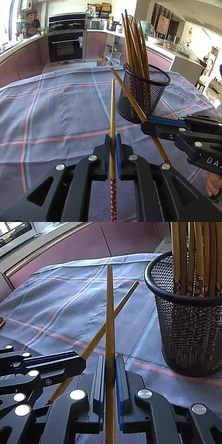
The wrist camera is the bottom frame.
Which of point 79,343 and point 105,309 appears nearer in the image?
point 79,343

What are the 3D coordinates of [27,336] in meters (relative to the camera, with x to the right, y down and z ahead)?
(-0.152, 0.008, 0.298)

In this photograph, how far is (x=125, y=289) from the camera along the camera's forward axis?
11.93 inches

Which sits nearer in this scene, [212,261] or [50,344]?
[212,261]

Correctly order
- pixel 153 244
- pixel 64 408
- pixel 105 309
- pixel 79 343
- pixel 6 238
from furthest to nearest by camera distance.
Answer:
pixel 153 244
pixel 6 238
pixel 105 309
pixel 79 343
pixel 64 408

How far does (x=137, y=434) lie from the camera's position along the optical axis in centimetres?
14.2

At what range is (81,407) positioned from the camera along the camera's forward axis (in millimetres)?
78

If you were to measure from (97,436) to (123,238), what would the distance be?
1.46 m

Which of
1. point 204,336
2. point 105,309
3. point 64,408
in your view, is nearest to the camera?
point 64,408

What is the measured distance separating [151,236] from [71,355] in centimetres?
208.5

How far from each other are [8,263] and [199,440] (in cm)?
81.0

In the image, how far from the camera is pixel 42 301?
0.37m

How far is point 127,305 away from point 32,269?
63.2 cm

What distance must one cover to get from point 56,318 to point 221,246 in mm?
278

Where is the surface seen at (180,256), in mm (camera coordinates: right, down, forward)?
(66, -71, 146)

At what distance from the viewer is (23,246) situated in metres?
0.69

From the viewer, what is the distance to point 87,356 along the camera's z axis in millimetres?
164

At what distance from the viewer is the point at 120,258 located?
385 mm

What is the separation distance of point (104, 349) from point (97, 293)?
13.4 centimetres

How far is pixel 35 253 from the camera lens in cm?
71.2

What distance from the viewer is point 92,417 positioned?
74 millimetres

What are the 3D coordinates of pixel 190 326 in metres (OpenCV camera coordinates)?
(0.058, -0.004, 0.120)

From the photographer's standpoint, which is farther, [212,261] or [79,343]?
[79,343]
